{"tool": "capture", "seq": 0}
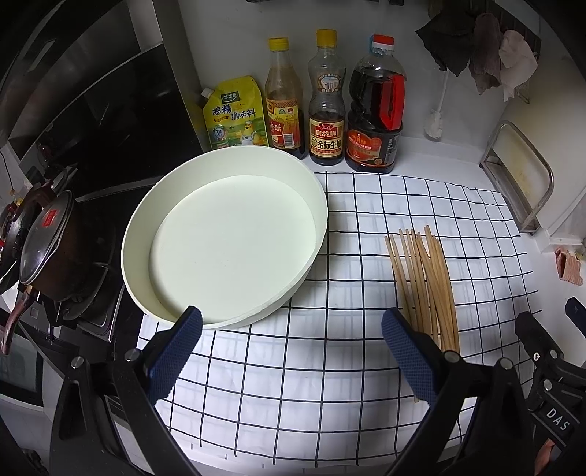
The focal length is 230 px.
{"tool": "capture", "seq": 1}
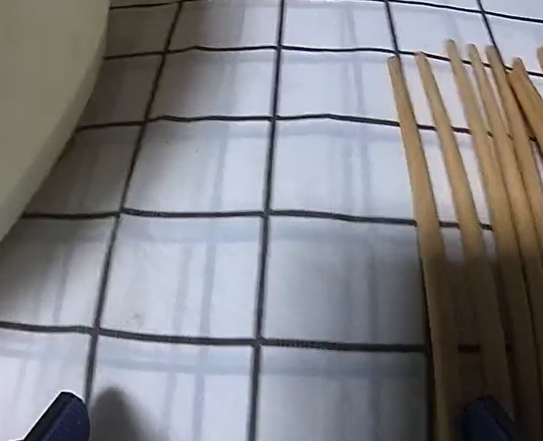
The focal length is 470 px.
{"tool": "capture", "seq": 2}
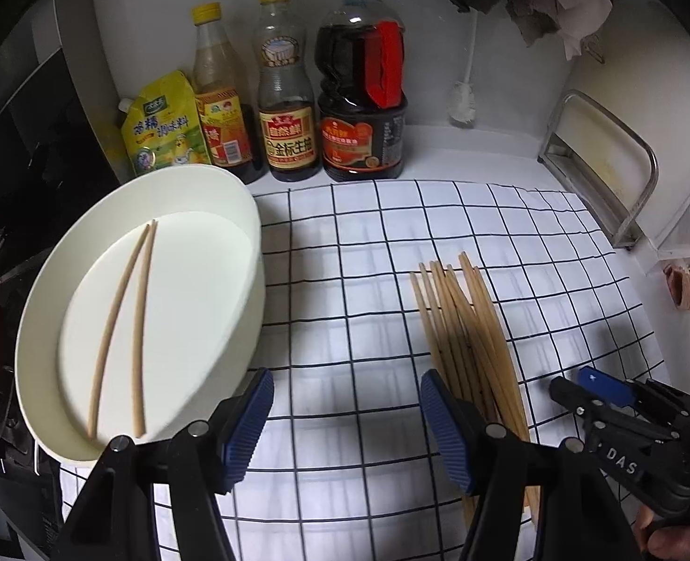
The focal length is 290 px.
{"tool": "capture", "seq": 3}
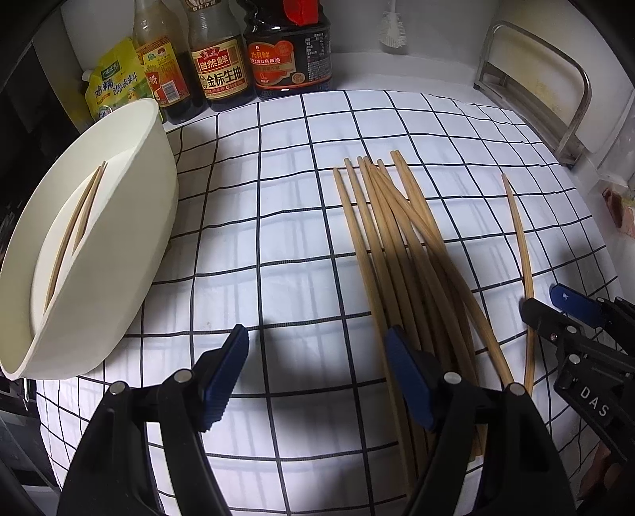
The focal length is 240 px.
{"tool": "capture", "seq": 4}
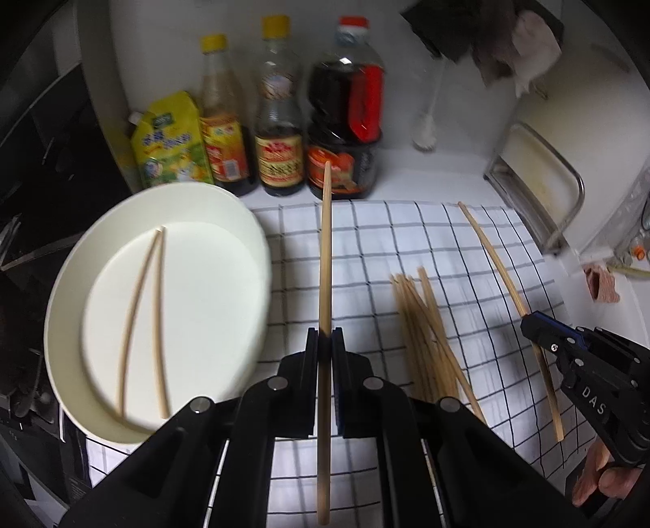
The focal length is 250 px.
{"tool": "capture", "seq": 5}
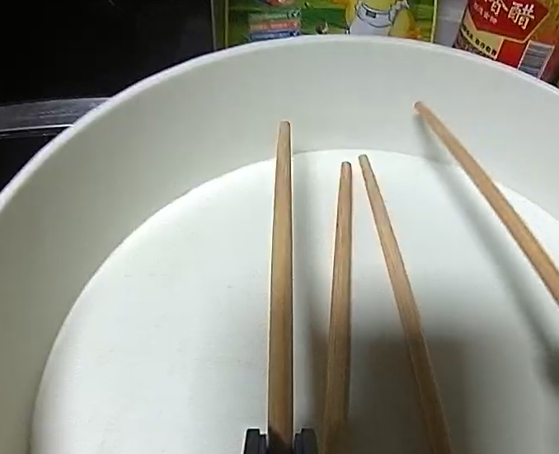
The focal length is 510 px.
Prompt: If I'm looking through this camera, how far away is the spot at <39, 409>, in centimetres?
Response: Approximately 16 cm.

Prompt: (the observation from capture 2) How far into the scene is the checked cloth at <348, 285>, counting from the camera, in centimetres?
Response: Approximately 25 cm.

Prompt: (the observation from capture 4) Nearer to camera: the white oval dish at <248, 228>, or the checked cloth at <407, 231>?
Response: The white oval dish.

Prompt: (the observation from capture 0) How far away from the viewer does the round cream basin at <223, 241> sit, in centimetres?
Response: Approximately 31 cm.

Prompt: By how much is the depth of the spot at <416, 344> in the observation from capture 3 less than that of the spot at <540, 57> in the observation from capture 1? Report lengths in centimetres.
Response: 5 cm.

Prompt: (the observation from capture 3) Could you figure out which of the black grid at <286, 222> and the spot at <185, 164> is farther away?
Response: The spot at <185, 164>.

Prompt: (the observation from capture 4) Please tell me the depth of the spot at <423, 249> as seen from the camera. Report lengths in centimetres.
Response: Approximately 30 cm.

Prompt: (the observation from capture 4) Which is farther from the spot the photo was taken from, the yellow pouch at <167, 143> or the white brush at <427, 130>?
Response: The white brush.

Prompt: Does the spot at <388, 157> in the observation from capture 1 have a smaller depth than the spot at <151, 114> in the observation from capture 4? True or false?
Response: True.

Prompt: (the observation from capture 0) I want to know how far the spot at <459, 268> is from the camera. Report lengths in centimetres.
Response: Approximately 28 cm.

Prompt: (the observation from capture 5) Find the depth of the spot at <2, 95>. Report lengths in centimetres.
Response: Approximately 27 cm.

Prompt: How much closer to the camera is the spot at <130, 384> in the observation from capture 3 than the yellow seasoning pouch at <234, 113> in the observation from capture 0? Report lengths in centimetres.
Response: 26 cm.

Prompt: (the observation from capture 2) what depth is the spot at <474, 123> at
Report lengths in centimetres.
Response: Approximately 37 cm.

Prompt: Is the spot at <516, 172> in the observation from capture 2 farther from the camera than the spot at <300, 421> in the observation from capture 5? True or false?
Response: True.

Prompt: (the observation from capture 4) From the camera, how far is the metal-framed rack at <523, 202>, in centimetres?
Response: Approximately 37 cm.

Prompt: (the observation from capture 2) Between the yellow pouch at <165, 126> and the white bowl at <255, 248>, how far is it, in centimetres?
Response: Approximately 30 cm.

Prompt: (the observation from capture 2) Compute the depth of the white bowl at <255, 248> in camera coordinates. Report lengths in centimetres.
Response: Approximately 17 cm.

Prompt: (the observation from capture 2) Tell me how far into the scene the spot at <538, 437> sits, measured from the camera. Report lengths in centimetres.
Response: Approximately 17 cm.

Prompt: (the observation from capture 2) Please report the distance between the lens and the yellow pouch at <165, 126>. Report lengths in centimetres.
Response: Approximately 30 cm.

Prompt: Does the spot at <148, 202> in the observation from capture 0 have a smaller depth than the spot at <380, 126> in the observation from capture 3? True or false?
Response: False.

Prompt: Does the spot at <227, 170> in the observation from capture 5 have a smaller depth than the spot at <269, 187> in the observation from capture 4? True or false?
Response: True.

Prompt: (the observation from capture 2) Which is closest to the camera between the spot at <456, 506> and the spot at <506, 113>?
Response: The spot at <456, 506>.

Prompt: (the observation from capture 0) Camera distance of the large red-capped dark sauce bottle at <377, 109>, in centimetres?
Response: Approximately 29 cm.

